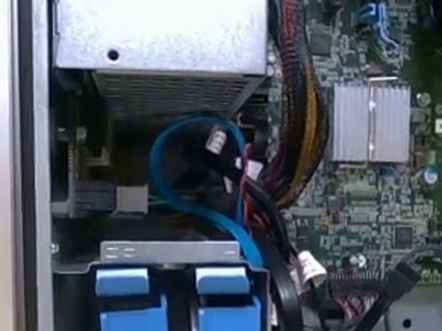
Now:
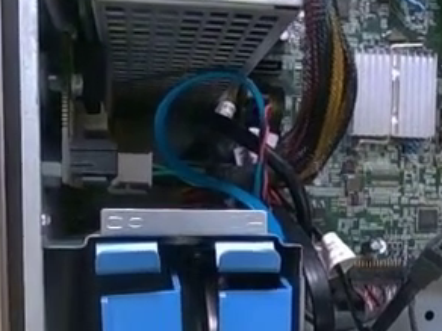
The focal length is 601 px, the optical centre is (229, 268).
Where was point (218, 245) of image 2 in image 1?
[198, 271]
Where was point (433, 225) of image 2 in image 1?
[408, 241]
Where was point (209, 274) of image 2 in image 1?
[192, 293]
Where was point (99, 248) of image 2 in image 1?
[98, 274]
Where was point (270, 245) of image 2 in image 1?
[241, 271]
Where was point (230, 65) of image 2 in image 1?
[215, 110]
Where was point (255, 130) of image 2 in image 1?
[238, 164]
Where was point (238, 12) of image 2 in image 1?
[213, 79]
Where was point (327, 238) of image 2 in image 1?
[302, 256]
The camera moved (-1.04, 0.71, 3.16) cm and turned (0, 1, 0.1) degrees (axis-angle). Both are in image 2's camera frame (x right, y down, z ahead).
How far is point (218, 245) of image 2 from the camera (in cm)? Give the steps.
Same point in image 1: (198, 271)
Lens distortion: small
With the camera's turn undone = (198, 271) rotated by (0, -1, -0.1) degrees = (187, 271)
Parallax in x = 187 − 218 = -31 px
Pixels from centre = 187 − 229 = -42 px
Depth = (focal length × move right − pixels from centre × move ahead) ÷ parallax = (601 × (-1.04) − (-42) × 3.16) ÷ (-31) = (-625.04 − (-132.72)) ÷ (-31) = -492.32 ÷ (-31) = 15.9 cm
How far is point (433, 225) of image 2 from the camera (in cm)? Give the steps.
Same point in image 1: (408, 241)
Lens distortion: small
With the camera's turn undone = (408, 241) rotated by (0, -1, -0.1) degrees = (397, 241)
Parallax in x = 397 − 433 = -36 px
Pixels from centre = 397 − 229 = 168 px
Depth = (focal length × move right − pixels from centre × move ahead) ÷ parallax = (601 × (-1.04) − 168 × 3.16) ÷ (-36) = (-625.04 − 530.88) ÷ (-36) = -1155.92 ÷ (-36) = 32.1 cm
